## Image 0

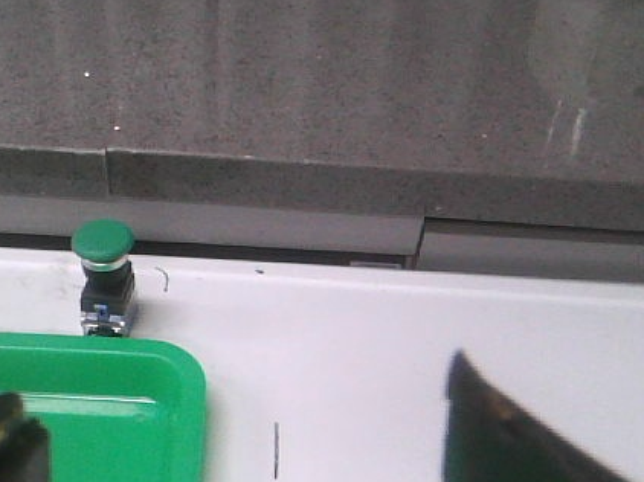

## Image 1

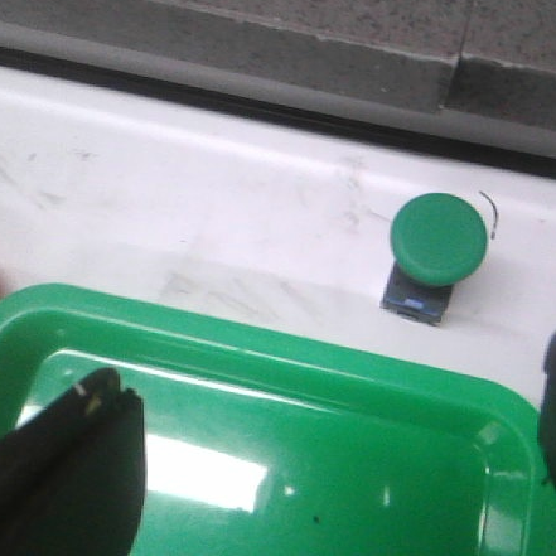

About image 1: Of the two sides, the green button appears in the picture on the right.
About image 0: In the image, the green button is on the left.
